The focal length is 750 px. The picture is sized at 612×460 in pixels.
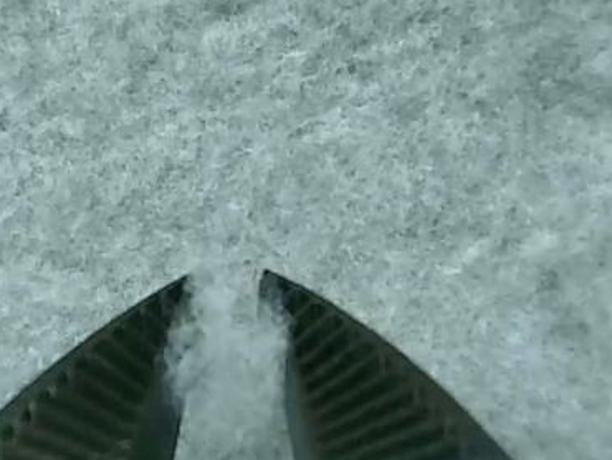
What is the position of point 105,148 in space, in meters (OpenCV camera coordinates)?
(-0.038, -0.015, 0.138)

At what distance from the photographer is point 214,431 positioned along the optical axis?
143 mm

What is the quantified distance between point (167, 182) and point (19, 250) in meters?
0.032

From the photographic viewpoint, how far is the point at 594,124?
0.441 ft

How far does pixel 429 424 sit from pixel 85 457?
4.2 cm

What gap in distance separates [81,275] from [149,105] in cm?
3.5

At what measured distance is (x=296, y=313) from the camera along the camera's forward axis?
125 mm

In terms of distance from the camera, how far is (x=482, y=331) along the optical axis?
139mm

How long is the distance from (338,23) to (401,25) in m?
0.011

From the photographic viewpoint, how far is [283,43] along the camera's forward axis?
135mm

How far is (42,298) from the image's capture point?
142mm

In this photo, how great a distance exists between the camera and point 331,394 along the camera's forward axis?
0.341ft

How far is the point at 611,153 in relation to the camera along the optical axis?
0.135 m

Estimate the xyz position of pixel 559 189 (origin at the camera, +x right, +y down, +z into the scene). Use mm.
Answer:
(44, -7, 136)

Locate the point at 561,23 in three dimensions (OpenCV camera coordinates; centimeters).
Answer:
(4.4, -3.6, 13.2)

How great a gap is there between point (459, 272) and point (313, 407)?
0.048 metres

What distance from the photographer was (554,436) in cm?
14.0

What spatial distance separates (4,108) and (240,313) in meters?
0.060
